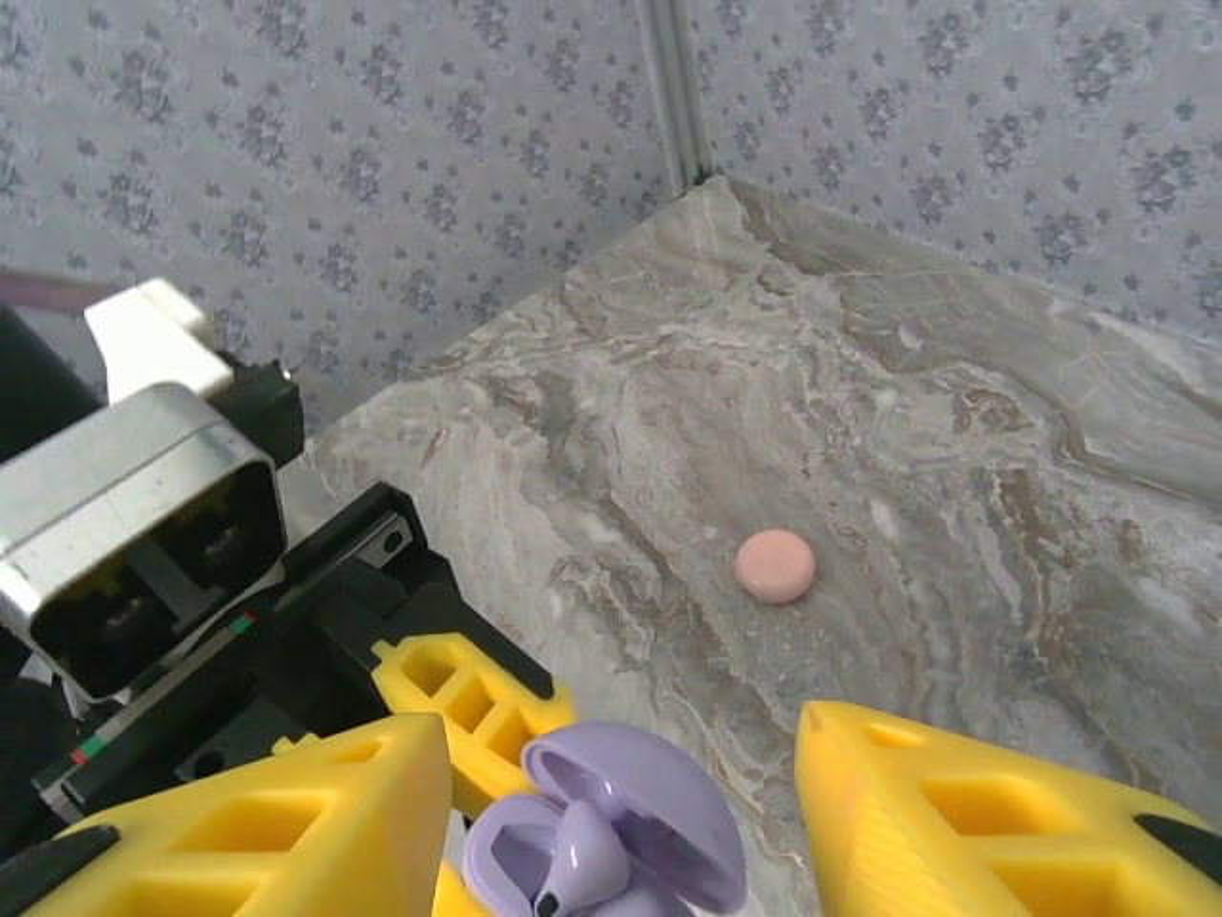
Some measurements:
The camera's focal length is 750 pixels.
Prompt: As the camera sees it, on which side, left or right, is the pale earbud @ (587, 874) free to be touched without a sideways swipe also catching the pale pink disc?
Response: left

Prompt: To shift a digital zoom from framing the pale earbud @ (587, 874) to framing the pale pink disc, which horizontal direction must the view pan in the image, right or left?
Response: right

Prompt: A laser rangefinder at the camera fires one pulse that strikes both the pale earbud @ (587, 874) and the pale pink disc. Does the reflection off the pale earbud @ (587, 874) come back later?
Response: no

Prompt: In a camera frame with z pointing forward, is the z-offset from the pale earbud @ (587, 874) to the pale pink disc positive or negative?
Response: positive

